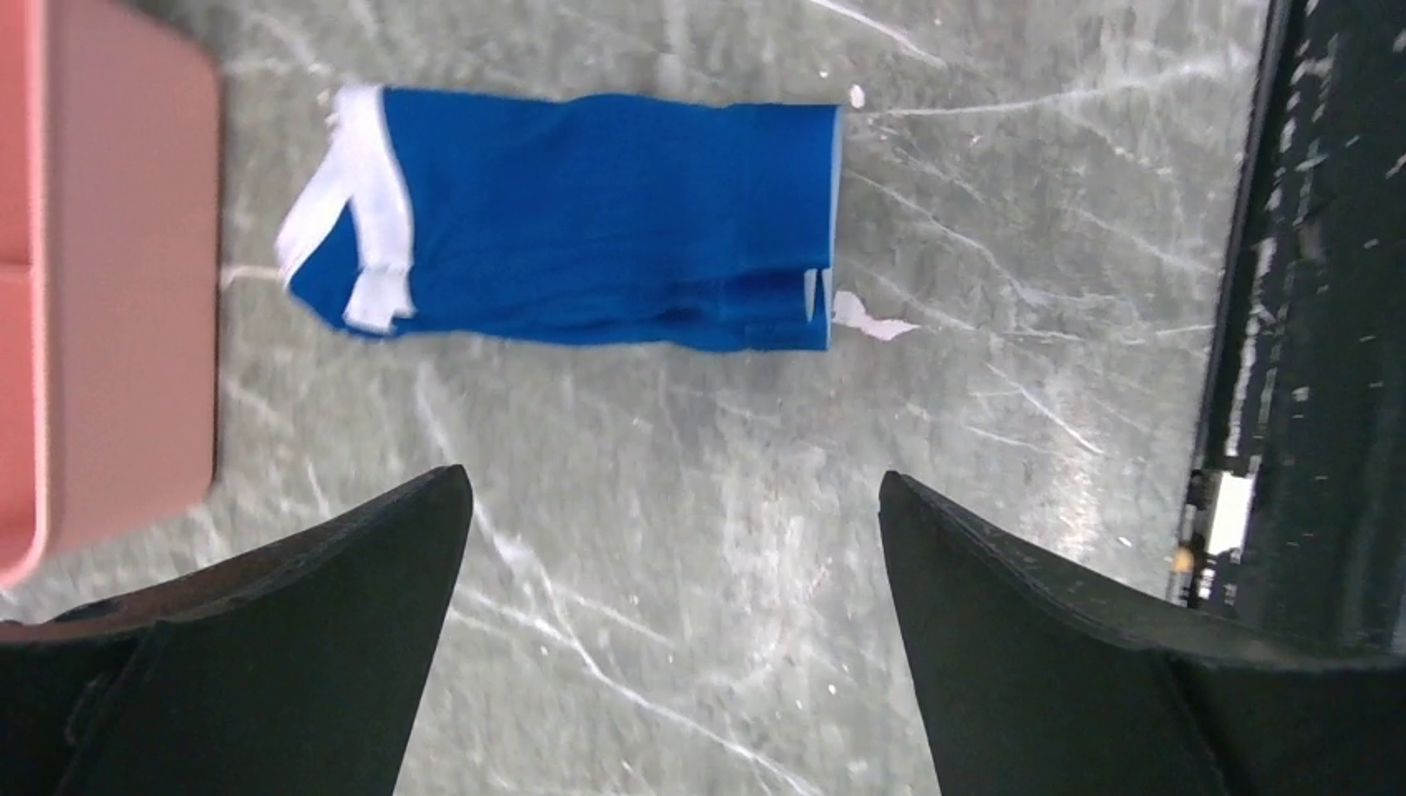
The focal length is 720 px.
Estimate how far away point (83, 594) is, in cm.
36.8
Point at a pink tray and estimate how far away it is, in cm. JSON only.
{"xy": [110, 90], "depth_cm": 27.1}
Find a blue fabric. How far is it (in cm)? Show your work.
Pixel: (622, 214)
Endpoints: (601, 342), (612, 95)
Size in pixels = √((612 − 601)² + (342 − 95)²) = 247 px
Real size ≈ 9.3 cm
Distance from the camera = focal length × real size / size in pixels = 720 × 9.3 / 247 = 27.1 cm
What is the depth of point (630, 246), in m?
0.262
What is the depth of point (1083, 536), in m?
0.267
